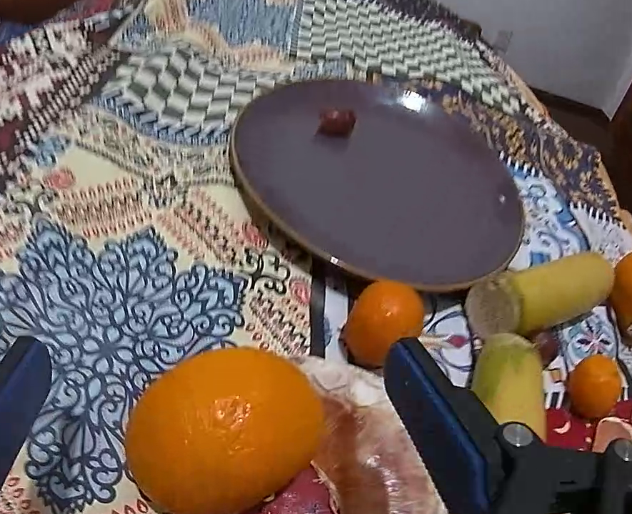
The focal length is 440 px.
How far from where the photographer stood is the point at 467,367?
204 millimetres

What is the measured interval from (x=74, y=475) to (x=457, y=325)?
186 millimetres

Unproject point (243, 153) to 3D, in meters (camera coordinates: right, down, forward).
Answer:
(-0.042, -0.060, 0.249)

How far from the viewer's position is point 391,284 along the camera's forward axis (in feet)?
0.619

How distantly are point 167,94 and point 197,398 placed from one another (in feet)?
0.787

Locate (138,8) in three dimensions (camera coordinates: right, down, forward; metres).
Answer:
(-0.160, -0.236, 0.343)

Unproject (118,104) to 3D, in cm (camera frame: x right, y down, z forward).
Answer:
(-12.0, -9.5, 24.0)

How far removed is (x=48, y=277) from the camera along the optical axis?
0.163 meters

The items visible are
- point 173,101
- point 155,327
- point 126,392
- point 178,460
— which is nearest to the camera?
point 178,460

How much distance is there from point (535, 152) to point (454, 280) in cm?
23.0

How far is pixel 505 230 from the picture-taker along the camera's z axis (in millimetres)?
258

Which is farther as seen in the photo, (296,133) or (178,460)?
(296,133)

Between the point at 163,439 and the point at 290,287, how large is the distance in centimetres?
11.5

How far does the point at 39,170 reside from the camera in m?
0.187

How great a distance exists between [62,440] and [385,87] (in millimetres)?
320

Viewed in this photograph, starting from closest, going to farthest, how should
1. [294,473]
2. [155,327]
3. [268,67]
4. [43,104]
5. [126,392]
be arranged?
[294,473] → [126,392] → [155,327] → [43,104] → [268,67]

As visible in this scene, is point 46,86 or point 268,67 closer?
point 46,86

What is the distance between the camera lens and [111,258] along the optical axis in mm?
188

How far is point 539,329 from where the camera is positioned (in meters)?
0.209

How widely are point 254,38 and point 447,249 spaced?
0.294 metres

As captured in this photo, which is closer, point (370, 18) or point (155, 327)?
point (155, 327)

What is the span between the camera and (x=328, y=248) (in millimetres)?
214

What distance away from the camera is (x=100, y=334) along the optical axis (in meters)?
0.159
